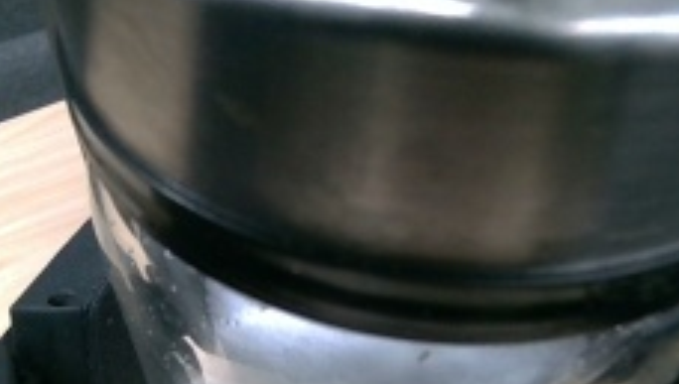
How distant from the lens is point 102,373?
0.248 ft

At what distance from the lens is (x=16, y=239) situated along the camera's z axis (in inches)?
12.73

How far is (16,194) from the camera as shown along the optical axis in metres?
0.345

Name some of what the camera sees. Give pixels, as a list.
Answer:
- metal lid (421,129)

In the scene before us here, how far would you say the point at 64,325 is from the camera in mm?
72
